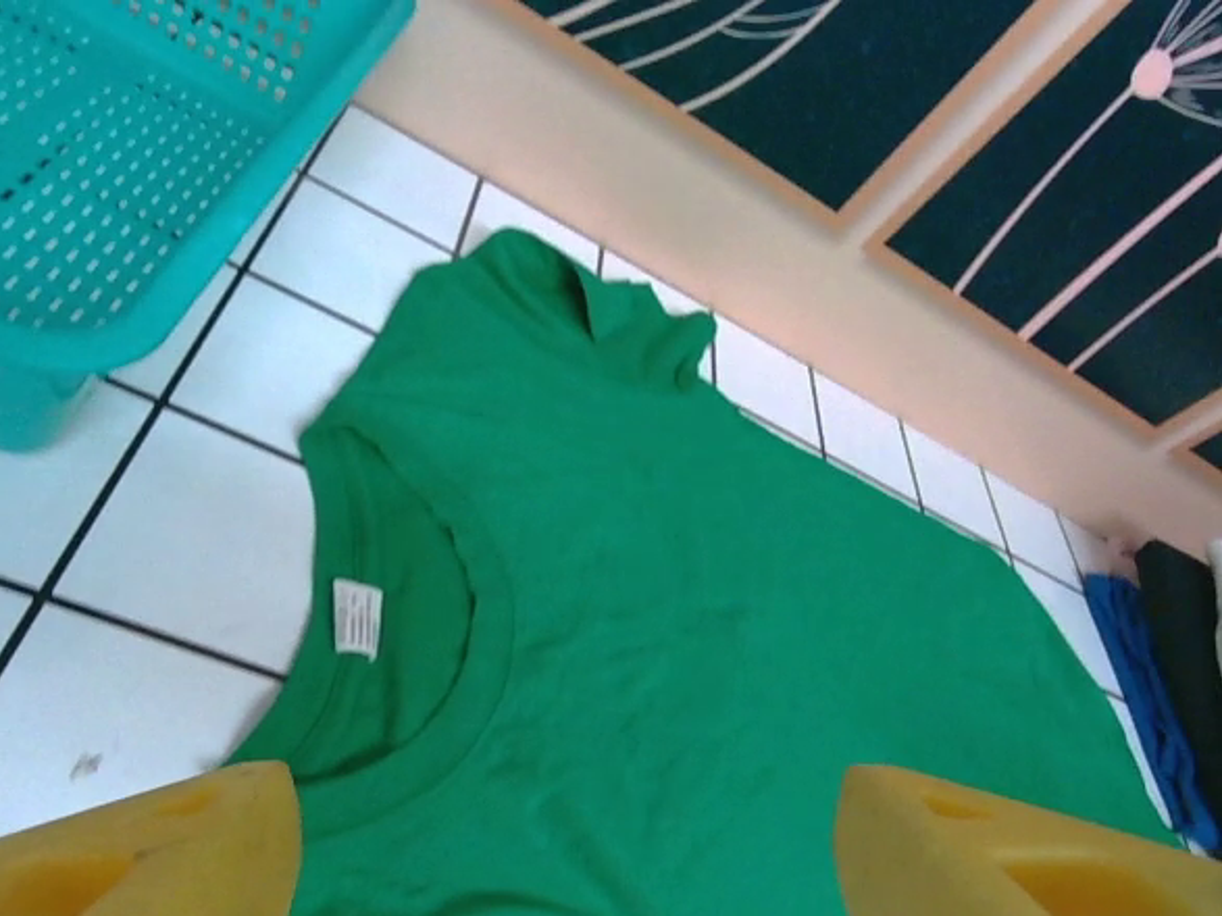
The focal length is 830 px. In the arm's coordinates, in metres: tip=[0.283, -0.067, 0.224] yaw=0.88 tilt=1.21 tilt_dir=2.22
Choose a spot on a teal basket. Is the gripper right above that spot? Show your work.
Teal basket: at (92, 146)
Going straight down, the gripper lands: below the picture
Error right in the picture ≈ -0.145 m
Error up in the picture ≈ 0.358 m
Picture right, in the arm's axes = (cos(yaw), sin(yaw)) = (cos(0.88), sin(0.88)) = (0.637, 0.771)
Picture up, in the arm's axes = (-sin(yaw), cos(yaw)) = (-0.771, 0.637)
Move = error right × picture right + error up × picture up = -0.145 × (0.637, 0.771) + 0.358 × (-0.771, 0.637) = (-0.368, 0.116) m
Target = tip + move = (0.283, -0.067) + (-0.368, 0.116) = (-0.085, 0.049) m
Distance to move = √((-0.368)² + 0.116²) = 0.386 m
Lined up (within 0.02 m)? 0.386 ≥ 0.02, so no
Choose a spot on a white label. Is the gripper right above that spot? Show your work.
White label: at (357, 602)
Going straight down, the gripper lands: below the picture
Error right in the picture ≈ 0.026 m
Error up in the picture ≈ 0.152 m
Picture right, in the arm's axes = (cos(yaw), sin(yaw)) = (cos(0.88), sin(0.88)) = (0.637, 0.771)
Picture up, in the arm's axes = (-sin(yaw), cos(yaw)) = (-0.771, 0.637)
Move = error right × picture right + error up × picture up = 0.026 × (0.637, 0.771) + 0.152 × (-0.771, 0.637) = (-0.101, 0.117) m
Target = tip + move = (0.283, -0.067) + (-0.101, 0.117) = (0.182, 0.050) m
Distance to move = √((-0.101)² + 0.117²) = 0.155 m
Lined up (within 0.02 m)? 0.155 ≥ 0.02, so no
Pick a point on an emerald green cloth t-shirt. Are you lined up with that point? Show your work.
Emerald green cloth t-shirt: at (583, 706)
Going straight down, the gripper lands: below the picture
Error right in the picture ≈ 0.135 m
Error up in the picture ≈ 0.131 m
Picture right, in the arm's axes = (cos(yaw), sin(yaw)) = (cos(0.88), sin(0.88)) = (0.637, 0.771)
Picture up, in the arm's axes = (-sin(yaw), cos(yaw)) = (-0.771, 0.637)
Move = error right × picture right + error up × picture up = 0.135 × (0.637, 0.771) + 0.131 × (-0.771, 0.637) = (-0.015, 0.188) m
Target = tip + move = (0.283, -0.067) + (-0.015, 0.188) = (0.268, 0.121) m
Distance to move = √((-0.015)² + 0.188²) = 0.189 m
Lined up (within 0.02 m)? 0.189 ≥ 0.02, so no
